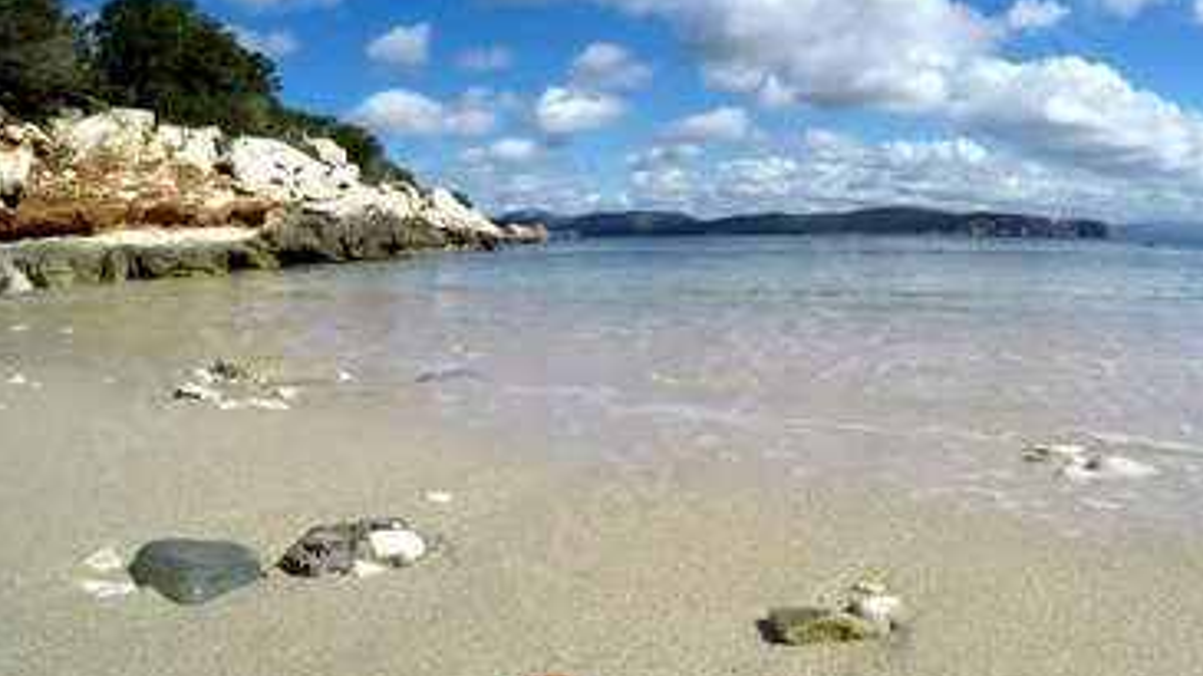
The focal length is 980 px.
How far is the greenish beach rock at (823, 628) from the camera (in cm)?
322.9
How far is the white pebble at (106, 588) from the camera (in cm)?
360.2
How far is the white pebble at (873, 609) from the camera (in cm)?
344.5
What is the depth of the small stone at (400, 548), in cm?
400.8
